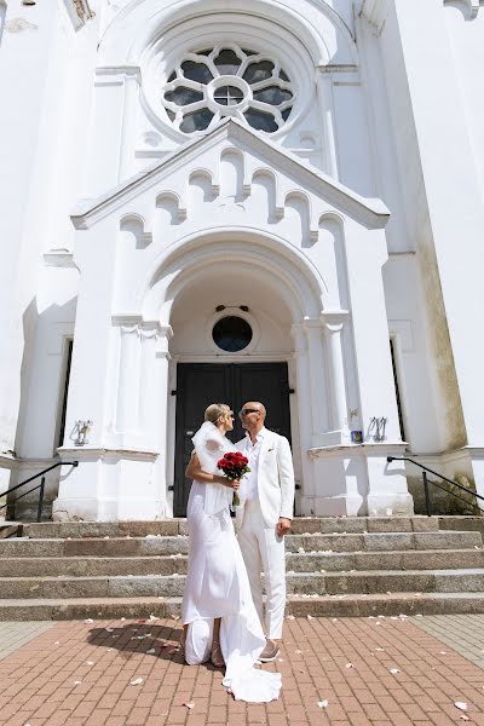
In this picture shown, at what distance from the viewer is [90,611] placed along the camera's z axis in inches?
193

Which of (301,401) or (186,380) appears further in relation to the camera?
(186,380)

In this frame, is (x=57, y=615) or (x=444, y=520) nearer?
(x=57, y=615)

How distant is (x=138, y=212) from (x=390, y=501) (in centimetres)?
625

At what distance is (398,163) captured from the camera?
1104 cm

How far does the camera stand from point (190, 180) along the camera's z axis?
8961 millimetres

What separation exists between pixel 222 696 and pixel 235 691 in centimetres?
9

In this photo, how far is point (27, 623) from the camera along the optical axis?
4824mm

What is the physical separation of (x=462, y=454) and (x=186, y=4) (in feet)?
43.3

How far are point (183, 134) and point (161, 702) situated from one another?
1172 cm

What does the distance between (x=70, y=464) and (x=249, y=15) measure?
1289 centimetres

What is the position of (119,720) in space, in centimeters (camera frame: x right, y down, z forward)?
(-70, 205, 283)

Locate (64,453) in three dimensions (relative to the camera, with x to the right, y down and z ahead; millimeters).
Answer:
(-2629, 1337, 7348)

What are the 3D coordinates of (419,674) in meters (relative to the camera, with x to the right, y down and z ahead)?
(1.22, 2.14, 3.40)

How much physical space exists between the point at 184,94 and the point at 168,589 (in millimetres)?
12616

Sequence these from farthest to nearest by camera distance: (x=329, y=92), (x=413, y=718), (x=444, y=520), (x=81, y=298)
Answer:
(x=329, y=92), (x=81, y=298), (x=444, y=520), (x=413, y=718)

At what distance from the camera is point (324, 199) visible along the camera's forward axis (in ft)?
28.7

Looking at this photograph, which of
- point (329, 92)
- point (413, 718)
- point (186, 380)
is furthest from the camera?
point (329, 92)

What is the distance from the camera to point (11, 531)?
7395 millimetres

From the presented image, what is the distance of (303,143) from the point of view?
12.1 meters

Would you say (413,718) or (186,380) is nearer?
(413,718)

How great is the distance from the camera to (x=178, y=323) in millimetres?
10203

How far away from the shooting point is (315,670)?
3498 mm
